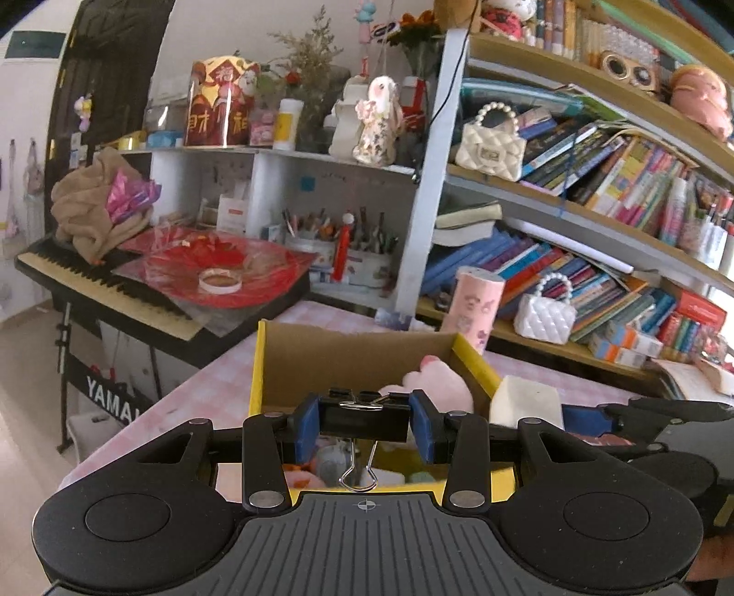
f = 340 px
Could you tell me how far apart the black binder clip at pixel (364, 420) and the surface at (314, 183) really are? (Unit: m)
0.926 meters
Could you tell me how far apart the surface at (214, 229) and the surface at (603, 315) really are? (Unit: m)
0.972 meters
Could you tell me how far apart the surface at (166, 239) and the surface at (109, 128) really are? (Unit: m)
1.049 meters
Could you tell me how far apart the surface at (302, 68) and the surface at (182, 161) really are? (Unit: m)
0.500 meters
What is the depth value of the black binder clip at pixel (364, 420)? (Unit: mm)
128 millimeters
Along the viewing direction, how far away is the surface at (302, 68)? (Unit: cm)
65.1 centimeters
